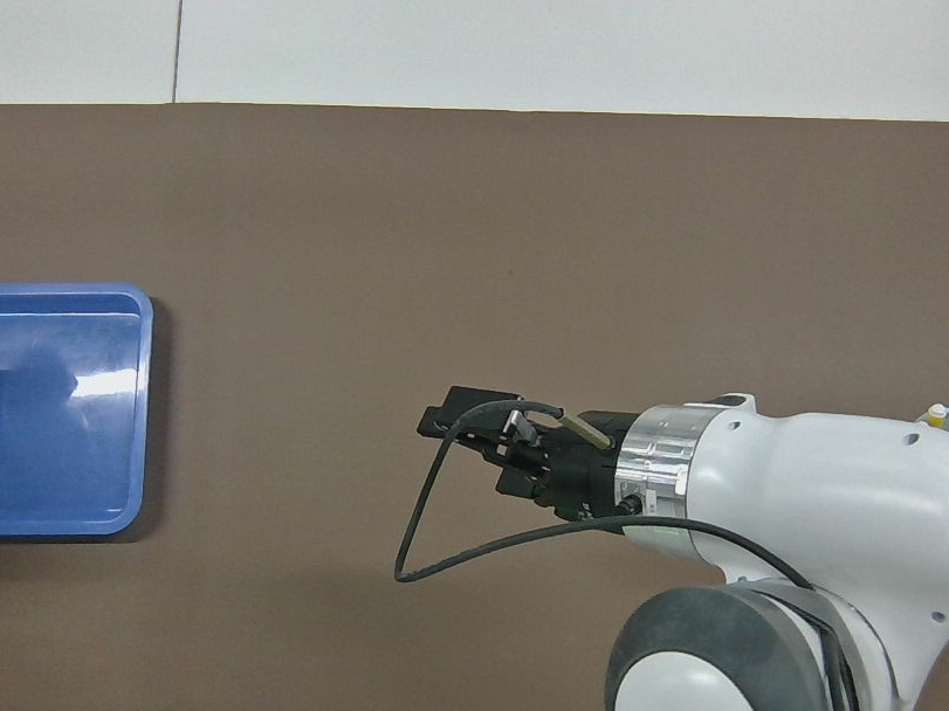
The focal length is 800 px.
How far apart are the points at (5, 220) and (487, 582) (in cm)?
67.9
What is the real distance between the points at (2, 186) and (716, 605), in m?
0.952
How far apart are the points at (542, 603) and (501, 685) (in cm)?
9.5
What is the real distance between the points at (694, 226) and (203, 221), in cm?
56.1
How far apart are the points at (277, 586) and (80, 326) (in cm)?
36.4
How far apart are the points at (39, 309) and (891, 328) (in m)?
0.949
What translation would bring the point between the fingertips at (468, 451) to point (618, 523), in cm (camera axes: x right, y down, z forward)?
9.5, 3.8, -12.5
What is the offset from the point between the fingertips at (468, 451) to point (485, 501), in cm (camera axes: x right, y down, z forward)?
0.5, 6.3, 26.6
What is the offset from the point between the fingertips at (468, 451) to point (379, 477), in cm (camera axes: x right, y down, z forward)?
-11.0, 3.8, 26.9
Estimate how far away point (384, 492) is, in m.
0.866
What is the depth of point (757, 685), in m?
0.311
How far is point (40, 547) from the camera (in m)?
0.851
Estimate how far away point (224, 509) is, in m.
0.861
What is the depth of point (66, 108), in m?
0.929
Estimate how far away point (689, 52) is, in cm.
94.7
